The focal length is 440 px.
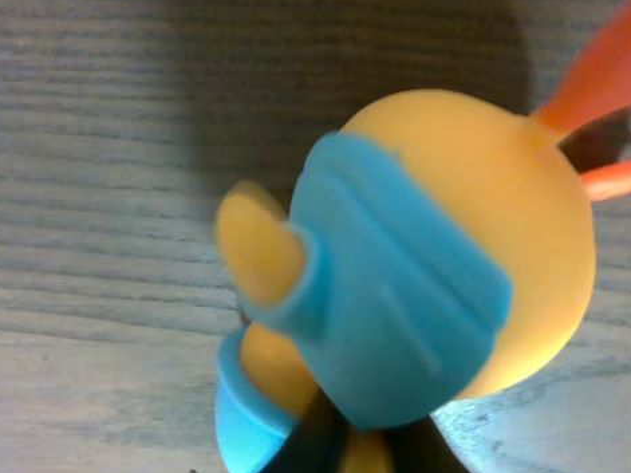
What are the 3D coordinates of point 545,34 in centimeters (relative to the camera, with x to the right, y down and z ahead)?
(4.7, -4.1, 8.3)

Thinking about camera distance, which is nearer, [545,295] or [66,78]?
[545,295]

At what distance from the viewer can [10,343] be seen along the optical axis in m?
0.133

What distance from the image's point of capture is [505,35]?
0.276 feet

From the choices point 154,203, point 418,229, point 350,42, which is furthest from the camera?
point 154,203

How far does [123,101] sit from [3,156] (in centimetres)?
3.2

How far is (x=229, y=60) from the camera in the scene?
0.299 ft

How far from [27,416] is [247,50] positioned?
0.444 ft

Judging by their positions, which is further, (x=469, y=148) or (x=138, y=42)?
(x=138, y=42)

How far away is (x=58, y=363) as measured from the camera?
13.6 centimetres

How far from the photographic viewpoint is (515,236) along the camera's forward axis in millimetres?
66

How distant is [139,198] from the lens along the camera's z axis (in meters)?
0.108

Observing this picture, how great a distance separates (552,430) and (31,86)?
0.174 metres

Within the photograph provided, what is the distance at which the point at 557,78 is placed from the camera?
8.7 cm

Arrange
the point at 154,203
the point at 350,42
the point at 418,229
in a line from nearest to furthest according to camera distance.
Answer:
the point at 418,229 < the point at 350,42 < the point at 154,203

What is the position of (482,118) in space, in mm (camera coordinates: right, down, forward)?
(29, -20, 73)

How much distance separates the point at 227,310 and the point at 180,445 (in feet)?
0.202

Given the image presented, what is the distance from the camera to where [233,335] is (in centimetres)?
12.2

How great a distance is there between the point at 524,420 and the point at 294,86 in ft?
0.410

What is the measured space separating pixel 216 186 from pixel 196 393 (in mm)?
70

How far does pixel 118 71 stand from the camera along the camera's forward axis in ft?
0.309

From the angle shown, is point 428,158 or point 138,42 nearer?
point 428,158

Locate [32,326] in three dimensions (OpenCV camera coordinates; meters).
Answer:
(-0.078, 0.025, 0.129)
